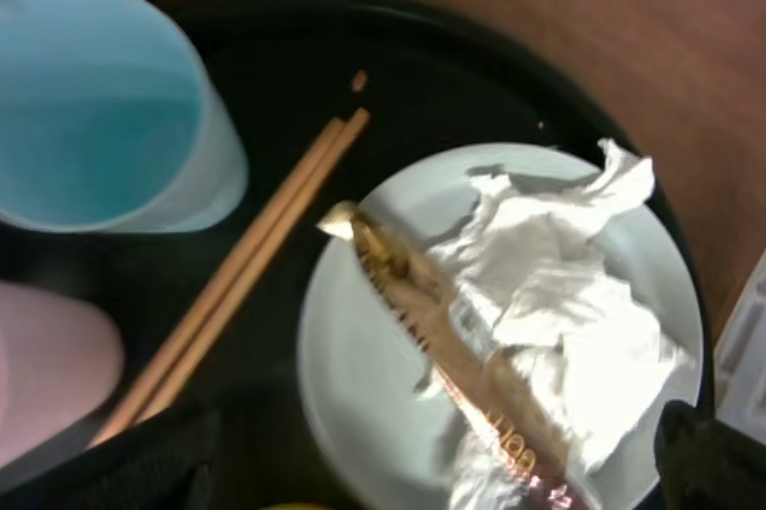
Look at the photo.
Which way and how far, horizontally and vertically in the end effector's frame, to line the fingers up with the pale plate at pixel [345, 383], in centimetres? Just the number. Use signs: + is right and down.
-4.3, +7.5
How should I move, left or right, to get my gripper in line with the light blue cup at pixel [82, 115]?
left
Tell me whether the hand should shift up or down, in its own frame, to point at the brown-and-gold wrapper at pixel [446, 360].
down
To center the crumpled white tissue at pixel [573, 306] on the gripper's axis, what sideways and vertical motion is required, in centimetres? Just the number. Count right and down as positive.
+5.6, +2.5
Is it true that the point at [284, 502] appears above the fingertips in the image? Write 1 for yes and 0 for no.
0
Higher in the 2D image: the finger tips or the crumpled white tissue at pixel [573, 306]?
the crumpled white tissue at pixel [573, 306]
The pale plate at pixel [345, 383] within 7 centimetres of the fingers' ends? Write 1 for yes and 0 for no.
0
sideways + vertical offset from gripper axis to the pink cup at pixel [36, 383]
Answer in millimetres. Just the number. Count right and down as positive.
-125, +25
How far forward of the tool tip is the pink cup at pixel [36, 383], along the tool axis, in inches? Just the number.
1.6
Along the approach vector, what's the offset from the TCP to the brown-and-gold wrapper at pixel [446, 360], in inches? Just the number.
3.3
